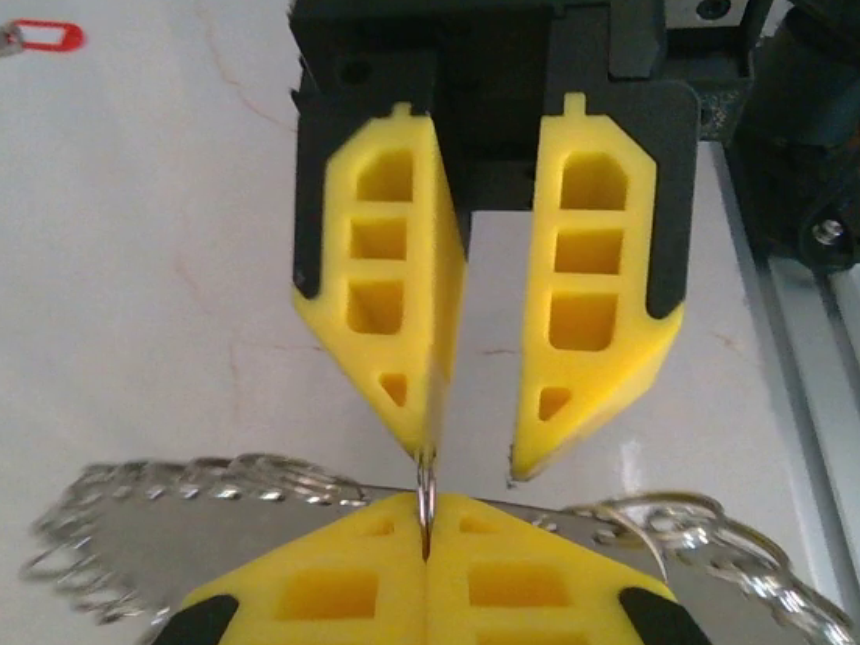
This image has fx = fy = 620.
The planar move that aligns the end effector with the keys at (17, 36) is twenty-five centimetres left and six centimetres up.
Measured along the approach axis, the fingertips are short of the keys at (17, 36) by thirty-three centimetres.
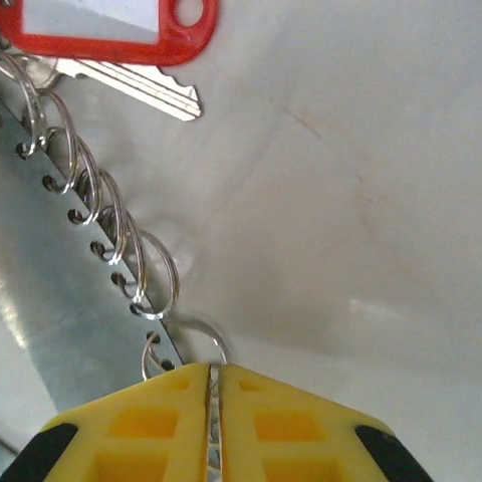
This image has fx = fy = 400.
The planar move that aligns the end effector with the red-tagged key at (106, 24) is two centimetres left and eight centimetres up.
